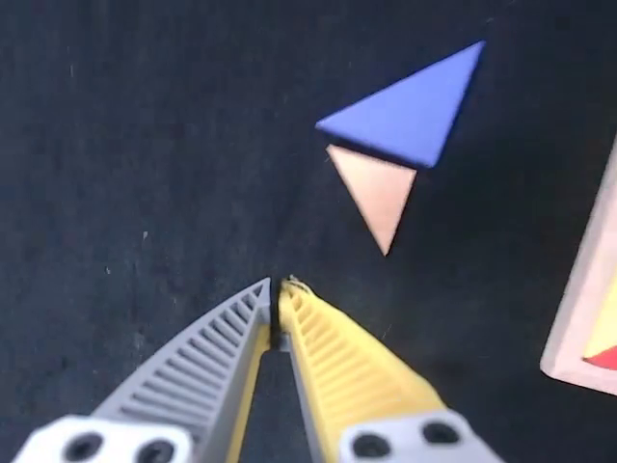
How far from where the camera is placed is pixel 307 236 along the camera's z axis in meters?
0.177

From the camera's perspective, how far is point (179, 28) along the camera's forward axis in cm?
17.0

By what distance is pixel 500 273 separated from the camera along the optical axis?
17.2cm

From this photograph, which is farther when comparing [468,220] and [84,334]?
[84,334]

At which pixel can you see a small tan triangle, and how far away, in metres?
(373, 193), 0.167 metres

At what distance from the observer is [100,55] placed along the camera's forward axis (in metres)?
0.174

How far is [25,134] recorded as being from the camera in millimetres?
181

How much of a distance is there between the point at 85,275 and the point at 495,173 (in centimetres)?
17.2

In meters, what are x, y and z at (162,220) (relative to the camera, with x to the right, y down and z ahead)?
(-0.056, -0.002, 0.181)

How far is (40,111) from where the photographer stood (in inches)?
7.05

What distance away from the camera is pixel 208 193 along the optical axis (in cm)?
17.8

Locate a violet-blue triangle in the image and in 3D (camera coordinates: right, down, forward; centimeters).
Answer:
(405, 110), at (3.9, -4.2, 16.0)

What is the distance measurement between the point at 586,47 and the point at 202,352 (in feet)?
0.547

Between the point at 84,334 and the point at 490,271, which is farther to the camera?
the point at 84,334

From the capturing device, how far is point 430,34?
0.532 ft

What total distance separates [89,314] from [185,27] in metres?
0.126

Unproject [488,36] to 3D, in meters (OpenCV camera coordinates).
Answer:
(0.069, -0.069, 0.160)

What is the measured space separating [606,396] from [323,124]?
0.158 metres
